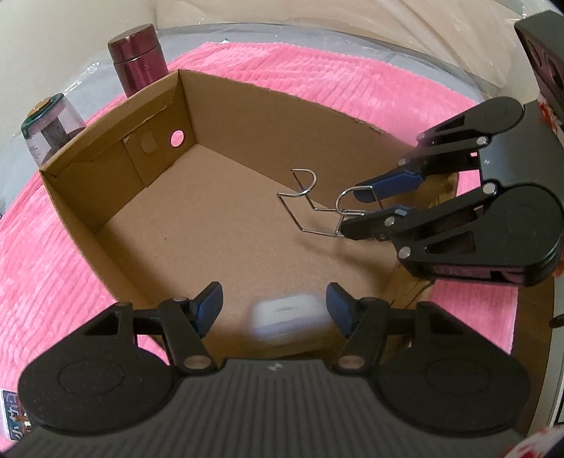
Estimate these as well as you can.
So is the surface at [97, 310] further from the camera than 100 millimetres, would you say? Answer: Yes
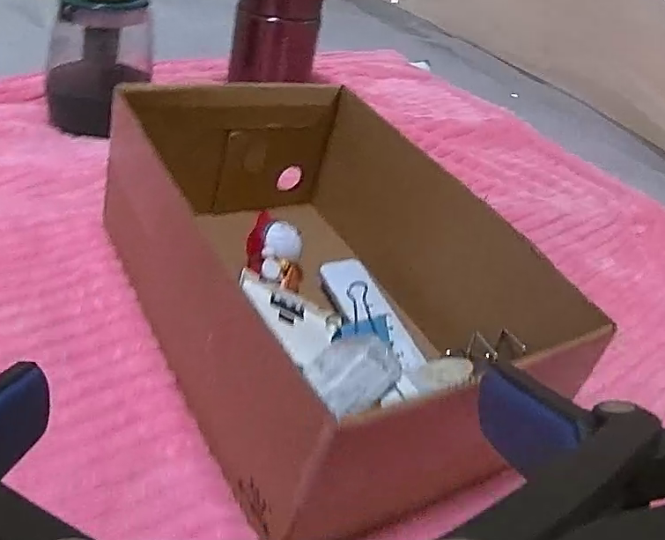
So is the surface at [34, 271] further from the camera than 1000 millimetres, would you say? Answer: No
